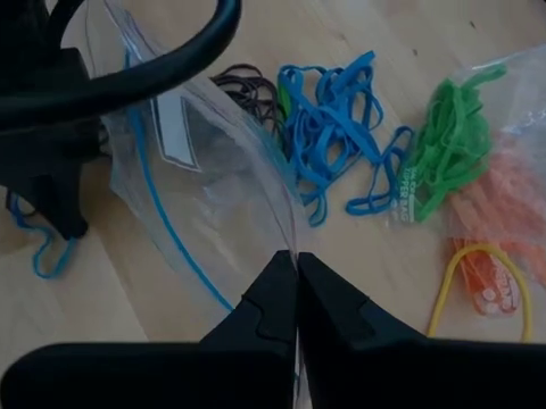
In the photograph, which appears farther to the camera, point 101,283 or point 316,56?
point 316,56

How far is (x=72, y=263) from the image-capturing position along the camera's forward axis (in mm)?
253

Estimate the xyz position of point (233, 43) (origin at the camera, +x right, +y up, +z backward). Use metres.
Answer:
(-0.034, 0.139, -0.317)

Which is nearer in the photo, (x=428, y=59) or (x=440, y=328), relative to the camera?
(x=440, y=328)

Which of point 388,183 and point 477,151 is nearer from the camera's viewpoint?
point 477,151

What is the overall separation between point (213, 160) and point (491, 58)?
0.28 m

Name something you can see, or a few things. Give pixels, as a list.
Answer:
- clear plastic bag [188, 181]

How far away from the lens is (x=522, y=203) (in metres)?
0.28

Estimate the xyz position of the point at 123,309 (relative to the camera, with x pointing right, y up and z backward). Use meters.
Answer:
(-0.104, -0.073, -0.250)

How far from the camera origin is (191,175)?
275 millimetres

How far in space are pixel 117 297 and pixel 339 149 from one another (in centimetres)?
20.0

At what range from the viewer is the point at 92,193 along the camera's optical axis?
0.876ft

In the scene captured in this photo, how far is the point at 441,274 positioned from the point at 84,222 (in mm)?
271

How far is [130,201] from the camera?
0.881 feet

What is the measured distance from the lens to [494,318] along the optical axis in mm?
287

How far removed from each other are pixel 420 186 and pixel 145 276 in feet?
0.69

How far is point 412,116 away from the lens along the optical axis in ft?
1.06

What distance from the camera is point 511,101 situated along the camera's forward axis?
283 millimetres
